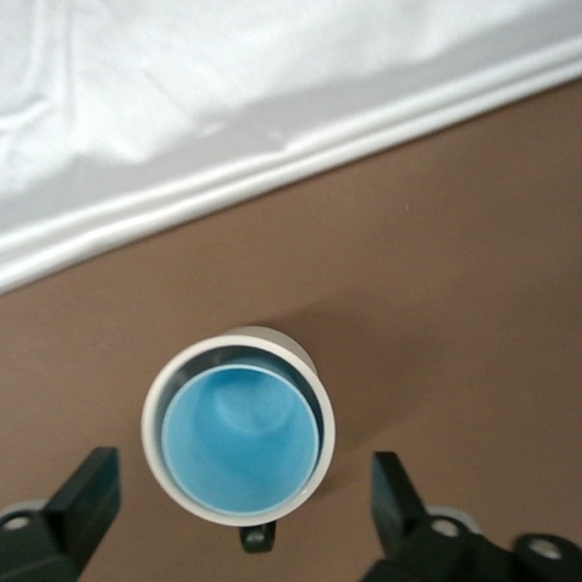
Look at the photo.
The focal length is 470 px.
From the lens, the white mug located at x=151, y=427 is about 23cm away.
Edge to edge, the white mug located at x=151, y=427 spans 9cm.
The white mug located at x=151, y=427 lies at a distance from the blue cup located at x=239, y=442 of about 7cm.
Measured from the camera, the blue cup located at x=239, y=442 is 28cm away.
